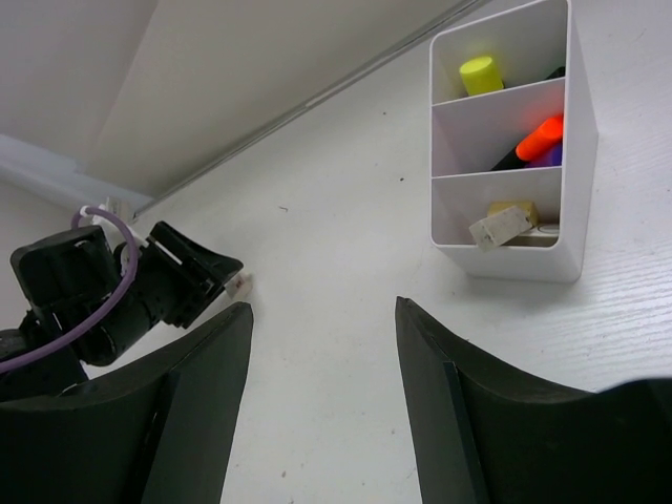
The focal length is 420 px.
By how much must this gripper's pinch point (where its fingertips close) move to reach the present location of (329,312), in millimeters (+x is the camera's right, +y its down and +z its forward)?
(-4, 43, 301)

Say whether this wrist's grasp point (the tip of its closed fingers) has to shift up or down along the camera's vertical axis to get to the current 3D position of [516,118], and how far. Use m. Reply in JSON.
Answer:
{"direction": "up", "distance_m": 0.118}

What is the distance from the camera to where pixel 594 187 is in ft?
1.079

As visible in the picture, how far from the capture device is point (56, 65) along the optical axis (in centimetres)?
61.5

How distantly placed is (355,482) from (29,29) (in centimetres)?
69.5

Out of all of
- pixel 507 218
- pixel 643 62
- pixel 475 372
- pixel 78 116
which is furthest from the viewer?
pixel 78 116

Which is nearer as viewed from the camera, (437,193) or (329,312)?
(437,193)

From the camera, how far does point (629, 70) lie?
0.348m

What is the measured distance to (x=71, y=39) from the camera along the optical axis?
575mm

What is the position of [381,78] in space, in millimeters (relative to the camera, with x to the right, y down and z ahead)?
(58, -236, 551)

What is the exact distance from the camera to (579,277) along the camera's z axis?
31.0 cm

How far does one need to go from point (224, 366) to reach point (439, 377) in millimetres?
59

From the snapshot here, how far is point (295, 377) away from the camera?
0.443 m

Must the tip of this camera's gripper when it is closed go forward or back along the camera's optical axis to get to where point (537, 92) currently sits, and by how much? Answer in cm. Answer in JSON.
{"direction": "forward", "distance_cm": 12.1}

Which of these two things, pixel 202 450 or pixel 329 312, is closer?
pixel 202 450

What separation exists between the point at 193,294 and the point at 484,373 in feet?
1.341

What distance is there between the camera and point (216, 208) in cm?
68.4

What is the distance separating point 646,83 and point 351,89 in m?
0.352

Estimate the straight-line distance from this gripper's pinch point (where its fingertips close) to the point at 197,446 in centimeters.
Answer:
6.7

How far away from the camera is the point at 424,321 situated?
0.117 meters

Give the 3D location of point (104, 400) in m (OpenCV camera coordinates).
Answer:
(-0.036, 0.022, 0.063)

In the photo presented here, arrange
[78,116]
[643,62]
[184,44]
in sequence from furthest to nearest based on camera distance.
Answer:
[78,116] > [184,44] > [643,62]

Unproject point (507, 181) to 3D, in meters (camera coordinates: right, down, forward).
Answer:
(0.118, -0.052, 0.289)

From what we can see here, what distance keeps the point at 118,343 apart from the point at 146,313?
4.1 cm

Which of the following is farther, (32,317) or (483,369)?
(32,317)

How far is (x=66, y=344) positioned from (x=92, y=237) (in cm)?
9.1

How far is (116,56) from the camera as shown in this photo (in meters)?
0.600
